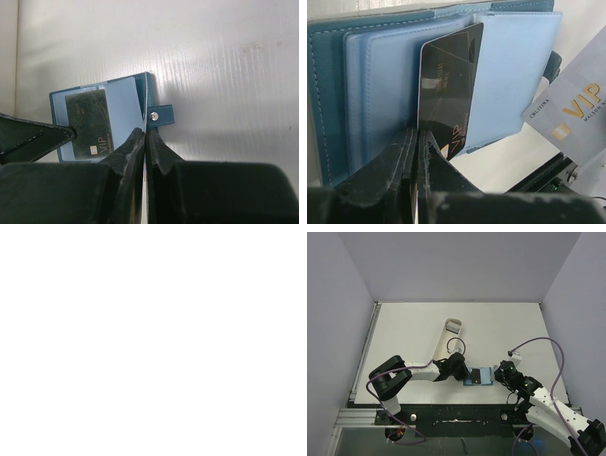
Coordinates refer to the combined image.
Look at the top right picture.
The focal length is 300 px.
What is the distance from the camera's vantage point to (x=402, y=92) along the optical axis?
0.436 ft

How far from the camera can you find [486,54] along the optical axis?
171mm

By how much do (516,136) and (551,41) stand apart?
10.0 centimetres

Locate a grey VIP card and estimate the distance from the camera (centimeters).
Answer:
(592, 106), 20.1 centimeters

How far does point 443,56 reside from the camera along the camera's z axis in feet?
0.460

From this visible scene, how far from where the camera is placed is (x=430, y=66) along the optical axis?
0.443ft

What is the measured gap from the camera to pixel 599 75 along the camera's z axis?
0.640 ft

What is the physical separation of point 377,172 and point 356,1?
67mm

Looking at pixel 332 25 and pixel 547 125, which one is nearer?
pixel 332 25

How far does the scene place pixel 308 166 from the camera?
12.9 centimetres

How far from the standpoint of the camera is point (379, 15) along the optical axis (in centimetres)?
11.9

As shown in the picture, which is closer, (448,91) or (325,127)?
(325,127)

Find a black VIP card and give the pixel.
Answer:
(448, 91)

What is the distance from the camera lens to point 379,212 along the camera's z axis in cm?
4.9

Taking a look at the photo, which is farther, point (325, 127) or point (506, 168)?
point (506, 168)

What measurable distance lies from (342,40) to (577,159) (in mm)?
174

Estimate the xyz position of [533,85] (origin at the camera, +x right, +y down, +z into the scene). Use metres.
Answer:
(0.054, -0.019, 0.215)

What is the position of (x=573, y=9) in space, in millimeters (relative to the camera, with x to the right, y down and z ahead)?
(93, -82, 244)
